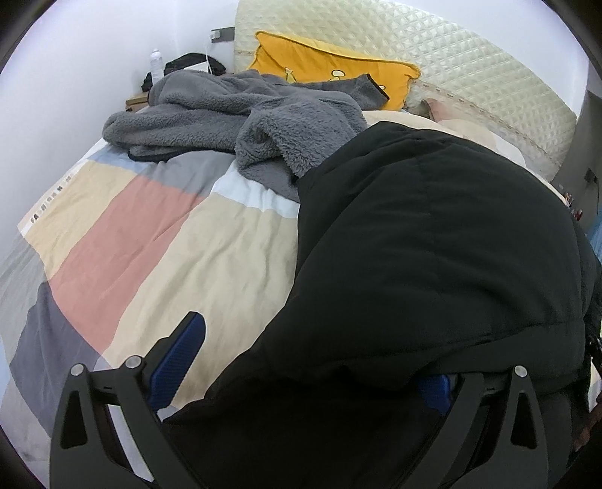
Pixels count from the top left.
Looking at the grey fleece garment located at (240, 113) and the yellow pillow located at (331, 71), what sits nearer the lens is the grey fleece garment.
